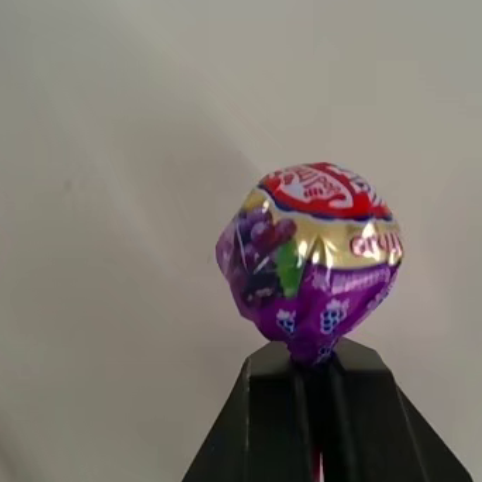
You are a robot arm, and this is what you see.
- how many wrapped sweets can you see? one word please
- one
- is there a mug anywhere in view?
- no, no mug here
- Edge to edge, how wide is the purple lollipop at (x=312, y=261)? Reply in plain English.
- From the image, the width of the purple lollipop at (x=312, y=261) is estimated at 0.028 metres.
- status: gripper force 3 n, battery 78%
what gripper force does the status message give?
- the gripper force is 3 n.
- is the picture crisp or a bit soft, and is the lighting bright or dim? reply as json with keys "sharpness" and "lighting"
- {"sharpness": "a bit soft", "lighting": "dim"}
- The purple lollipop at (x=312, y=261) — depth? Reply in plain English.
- The distance between the camera and the purple lollipop at (x=312, y=261) comes out to 0.077 metres.
